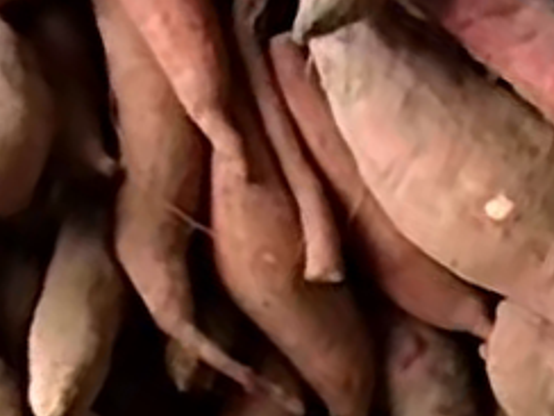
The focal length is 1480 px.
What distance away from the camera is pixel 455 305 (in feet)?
1.435

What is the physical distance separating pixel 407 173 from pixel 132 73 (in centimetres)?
9.1

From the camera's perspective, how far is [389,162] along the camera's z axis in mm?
402

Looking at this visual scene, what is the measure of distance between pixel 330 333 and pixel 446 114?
7.8cm

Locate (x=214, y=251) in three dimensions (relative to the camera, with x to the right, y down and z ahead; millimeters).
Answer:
(-17, 12, 428)

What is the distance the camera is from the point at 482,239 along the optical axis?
395mm

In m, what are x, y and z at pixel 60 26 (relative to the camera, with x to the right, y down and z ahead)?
(-0.067, -0.057, 0.471)

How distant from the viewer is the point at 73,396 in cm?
37.7

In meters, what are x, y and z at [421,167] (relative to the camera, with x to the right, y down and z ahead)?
(0.039, -0.011, 0.397)

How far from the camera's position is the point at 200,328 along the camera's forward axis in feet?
1.384

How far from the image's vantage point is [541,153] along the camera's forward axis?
39.8 cm

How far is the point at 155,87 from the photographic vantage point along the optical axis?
0.433 metres

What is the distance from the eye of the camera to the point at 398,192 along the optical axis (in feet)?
1.321

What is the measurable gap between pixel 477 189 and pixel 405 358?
0.246 ft

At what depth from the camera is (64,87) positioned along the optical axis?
1.493 feet
